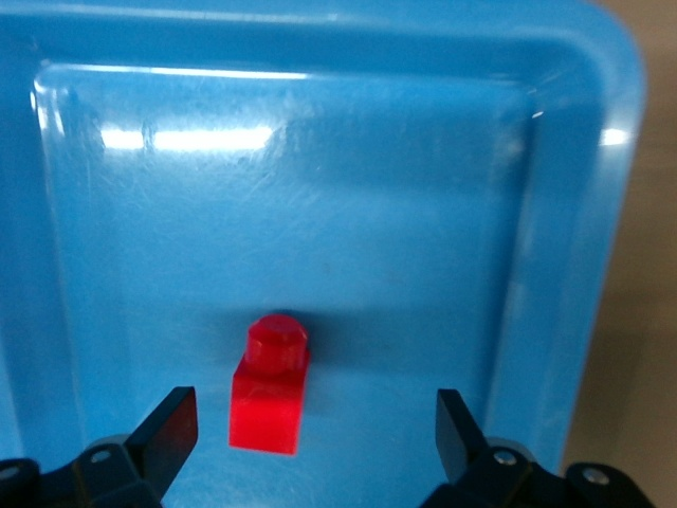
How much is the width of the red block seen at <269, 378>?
3.1cm

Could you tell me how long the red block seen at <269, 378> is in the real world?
6.0cm

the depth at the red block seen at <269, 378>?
17.7cm

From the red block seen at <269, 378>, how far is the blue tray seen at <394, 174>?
10.4cm

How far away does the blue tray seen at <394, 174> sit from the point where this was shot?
18.1cm

